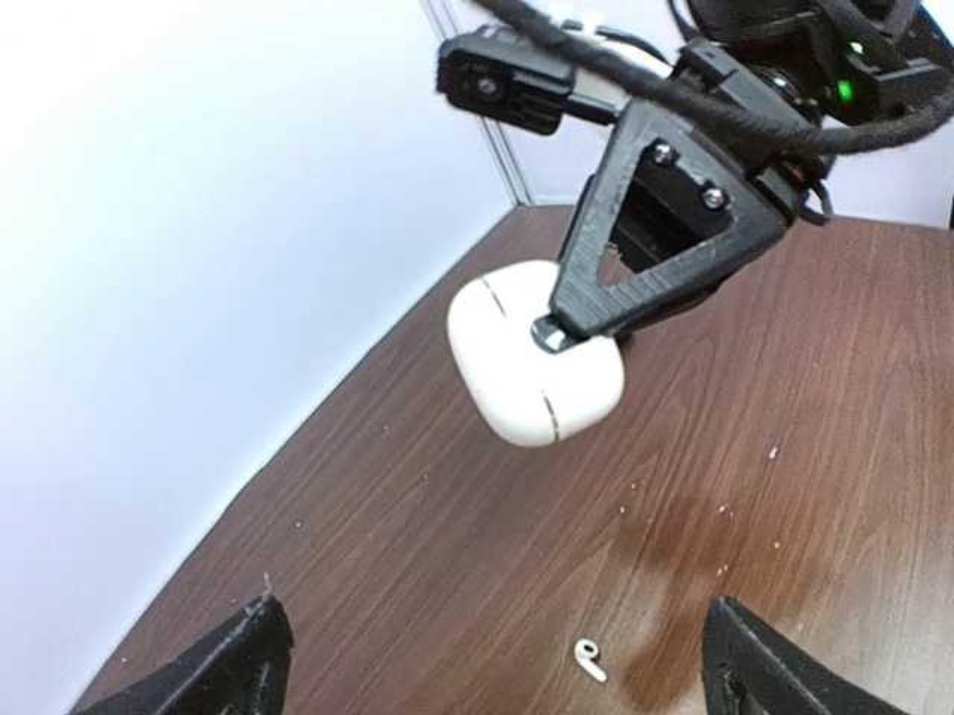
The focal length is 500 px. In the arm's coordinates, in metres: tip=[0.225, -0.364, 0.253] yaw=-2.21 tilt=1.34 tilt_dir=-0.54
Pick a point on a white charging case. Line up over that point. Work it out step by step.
White charging case: pixel (538, 395)
Spot straight below the gripper: below the picture
Offset right in the picture: about 0.016 m
Offset up in the picture: about 0.058 m
Picture right, in the arm's axes = (cos(yaw), sin(yaw)) = (cos(-2.21), sin(-2.21)) = (-0.597, -0.803)
Picture up, in the arm's axes = (-sin(yaw), cos(yaw)) = (0.803, -0.597)
Move = offset right * picture right + offset up * picture up = 0.016 * (-0.597, -0.803) + 0.058 * (0.803, -0.597) = (0.037, -0.047) m
New position = tip + move = (0.225, -0.364) + (0.037, -0.047) = (0.262, -0.411) m
Distance to move = sqrt(0.037^2 + (-0.047)^2) = 0.060 m
Lined up already (within 0.02 m)? 0.060 >= 0.02, so no
